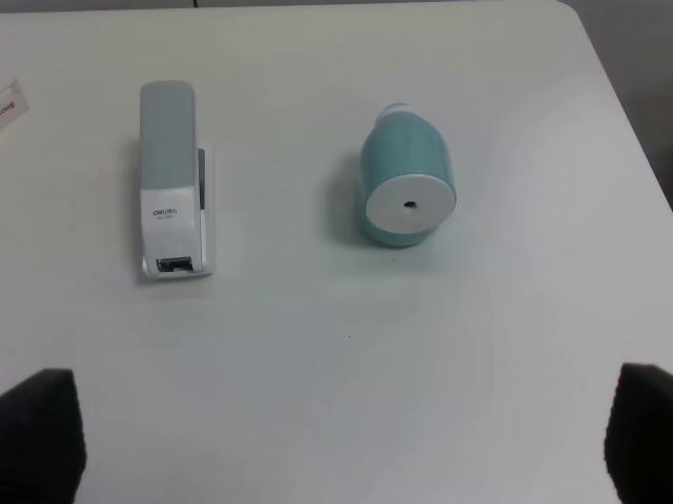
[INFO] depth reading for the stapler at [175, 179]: 422 millimeters
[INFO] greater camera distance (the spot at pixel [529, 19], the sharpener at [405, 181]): the spot at pixel [529, 19]
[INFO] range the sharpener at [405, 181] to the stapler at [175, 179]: 153 millimeters
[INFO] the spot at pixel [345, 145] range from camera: 535 millimeters
